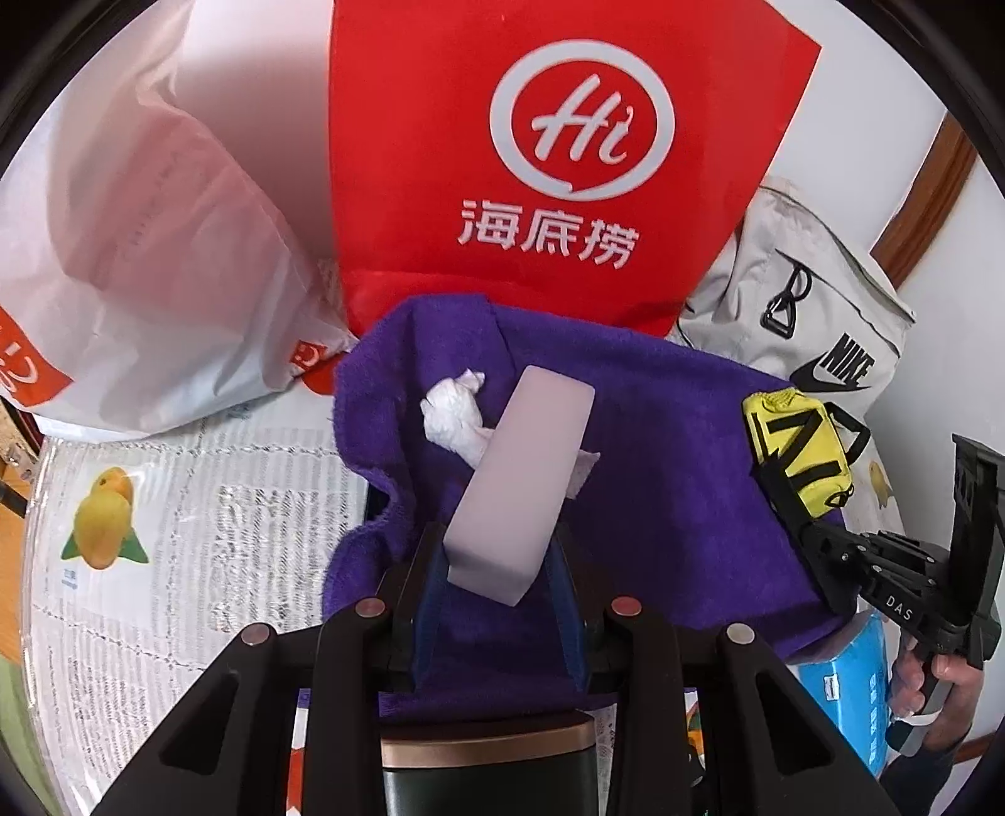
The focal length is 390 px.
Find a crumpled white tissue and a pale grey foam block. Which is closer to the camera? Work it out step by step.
Crumpled white tissue: pixel (452, 415), depth ≈ 19.1 cm
Pale grey foam block: pixel (521, 477), depth ≈ 11.5 cm
Comparison: 11.5 < 19.1
Closer to the camera: pale grey foam block
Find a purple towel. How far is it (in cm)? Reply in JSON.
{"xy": [660, 452], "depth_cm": 23.4}
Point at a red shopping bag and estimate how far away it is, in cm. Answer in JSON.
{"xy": [564, 156], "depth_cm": 14.1}
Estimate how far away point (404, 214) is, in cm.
16.7
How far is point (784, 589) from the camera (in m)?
0.20
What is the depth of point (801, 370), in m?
0.26
